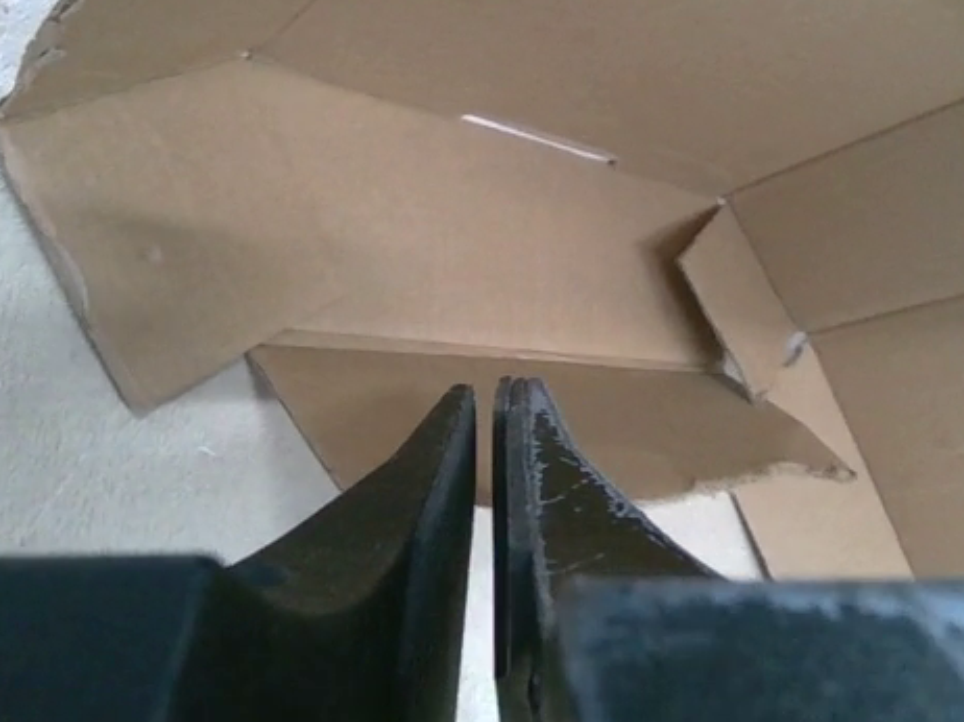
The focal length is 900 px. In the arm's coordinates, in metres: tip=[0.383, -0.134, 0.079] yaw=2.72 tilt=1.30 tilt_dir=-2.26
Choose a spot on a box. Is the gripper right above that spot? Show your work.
Box: pixel (700, 76)
Going straight down, the gripper lands at: (336, 423)
Error right in the image ≈ 0.072 m
Error up in the image ≈ 0.091 m
Image right, in the arm's axes = (cos(yaw), sin(yaw)) = (cos(2.72), sin(2.72)) = (-0.912, 0.409)
Image up, in the arm's axes = (-sin(yaw), cos(yaw)) = (-0.409, -0.912)
Move = error right × image right + error up × image up = 0.072 × (-0.912, 0.409) + 0.091 × (-0.409, -0.912) = (-0.103, -0.054) m
Goal = tip + move = (0.383, -0.134) + (-0.103, -0.054) = (0.280, -0.188) m
Length of the move = √((-0.103)² + (-0.054)²) = 0.116 m
Lined up (within 0.02 m)? 0.116 ≥ 0.02, so no
